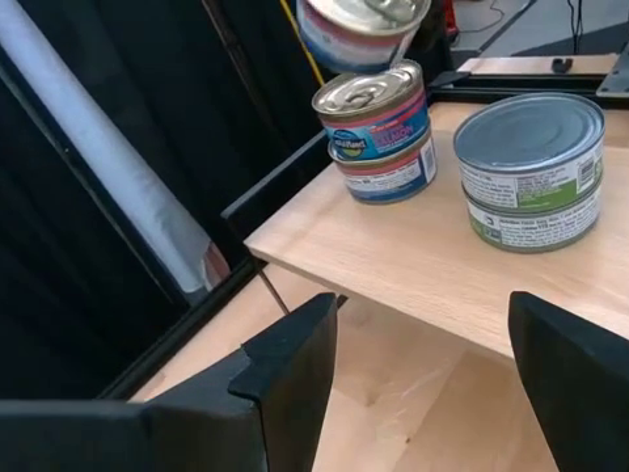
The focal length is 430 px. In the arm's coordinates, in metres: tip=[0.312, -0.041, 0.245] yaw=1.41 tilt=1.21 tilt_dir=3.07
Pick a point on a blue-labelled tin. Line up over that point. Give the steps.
Blue-labelled tin: pixel (370, 106)
Going straight down, the gripper lands: below the picture
Gap right in the picture ~ -0.025 m
Gap up in the picture ~ 0.220 m
Picture right, in the arm's axes = (cos(yaw), sin(yaw)) = (cos(1.41), sin(1.41)) = (0.160, 0.987)
Picture up, in the arm's axes = (-sin(yaw), cos(yaw)) = (-0.987, 0.160)
Move = gap right * picture right + gap up * picture up = -0.025 * (0.160, 0.987) + 0.220 * (-0.987, 0.160) = (-0.221, 0.011) m
Goal = tip + move = (0.312, -0.041) + (-0.221, 0.011) = (0.091, -0.030) m
Distance to move = sqrt((-0.221)**2 + 0.011**2) = 0.221 m
Lined up before the move (within 0.02 m)? 0.221 >= 0.02, so no
